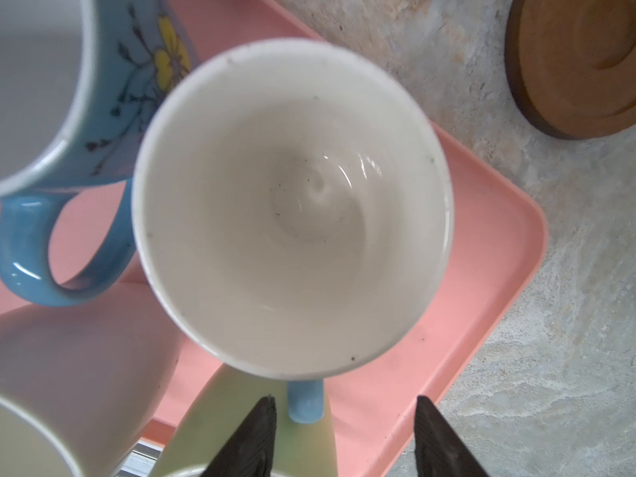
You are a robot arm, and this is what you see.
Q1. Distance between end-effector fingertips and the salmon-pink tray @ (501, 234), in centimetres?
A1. About 15.7 centimetres

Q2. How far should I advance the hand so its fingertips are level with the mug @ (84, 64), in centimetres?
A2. About 0.9 centimetres

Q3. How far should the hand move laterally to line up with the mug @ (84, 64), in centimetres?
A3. Left 5.3 centimetres

